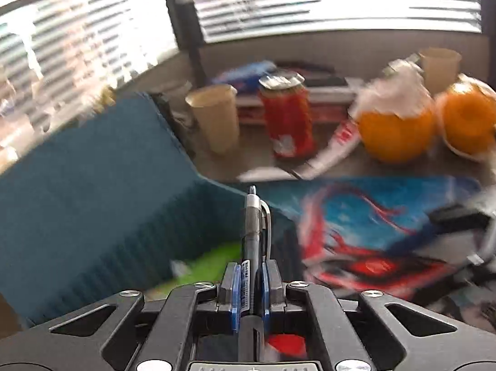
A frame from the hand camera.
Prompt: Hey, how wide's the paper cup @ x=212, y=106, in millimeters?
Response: 64 mm

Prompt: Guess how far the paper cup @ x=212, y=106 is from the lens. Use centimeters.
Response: 50.1 cm

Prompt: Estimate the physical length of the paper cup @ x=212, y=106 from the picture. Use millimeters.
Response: 107 mm

